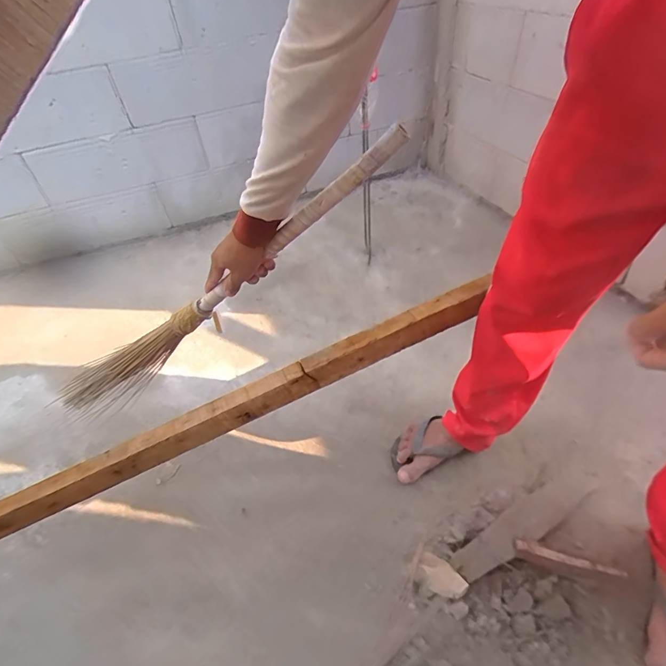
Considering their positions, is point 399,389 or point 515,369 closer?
point 515,369

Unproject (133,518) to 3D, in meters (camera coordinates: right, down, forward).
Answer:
(-0.420, 0.389, 0.851)

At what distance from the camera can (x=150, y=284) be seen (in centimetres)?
150.9

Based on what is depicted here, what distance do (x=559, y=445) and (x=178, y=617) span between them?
832 mm

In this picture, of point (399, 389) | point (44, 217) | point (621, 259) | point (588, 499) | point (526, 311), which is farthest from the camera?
point (44, 217)

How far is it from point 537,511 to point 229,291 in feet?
2.279

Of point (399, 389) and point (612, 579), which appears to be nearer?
point (612, 579)

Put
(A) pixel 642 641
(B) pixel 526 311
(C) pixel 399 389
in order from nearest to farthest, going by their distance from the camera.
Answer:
(B) pixel 526 311 < (A) pixel 642 641 < (C) pixel 399 389

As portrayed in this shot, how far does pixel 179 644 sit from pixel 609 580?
0.736 metres

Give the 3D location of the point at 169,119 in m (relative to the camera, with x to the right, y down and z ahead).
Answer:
(-0.576, -0.749, 1.377)

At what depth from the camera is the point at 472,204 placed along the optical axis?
1588 mm

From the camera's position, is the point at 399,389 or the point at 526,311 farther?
the point at 399,389

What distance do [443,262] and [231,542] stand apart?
41.43 inches

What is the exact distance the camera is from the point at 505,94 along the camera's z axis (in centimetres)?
135.4

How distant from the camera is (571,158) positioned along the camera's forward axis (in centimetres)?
45.6

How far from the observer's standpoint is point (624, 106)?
1.267ft

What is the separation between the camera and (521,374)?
2.218 feet

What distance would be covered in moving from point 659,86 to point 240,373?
38.12 inches

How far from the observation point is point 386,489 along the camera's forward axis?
86.2cm

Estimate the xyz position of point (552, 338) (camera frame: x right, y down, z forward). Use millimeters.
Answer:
(348, 7, 655)

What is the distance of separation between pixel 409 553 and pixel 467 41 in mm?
1526

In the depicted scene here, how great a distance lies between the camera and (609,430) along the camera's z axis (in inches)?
36.09

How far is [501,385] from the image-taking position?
0.736 m
